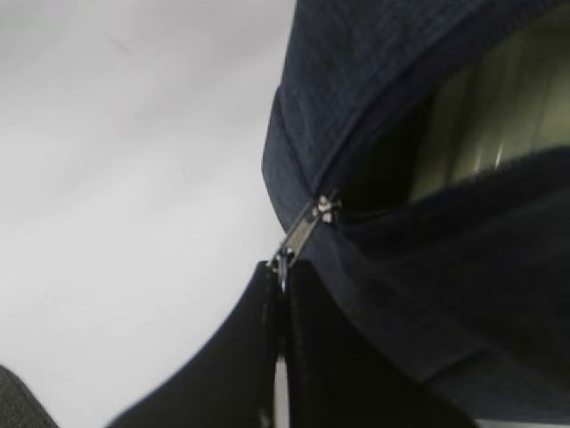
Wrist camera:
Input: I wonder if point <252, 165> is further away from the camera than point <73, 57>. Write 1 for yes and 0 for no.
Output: 0
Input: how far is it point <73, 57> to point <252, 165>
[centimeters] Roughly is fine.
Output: 14 cm.
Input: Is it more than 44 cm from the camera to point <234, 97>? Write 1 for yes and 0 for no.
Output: 0
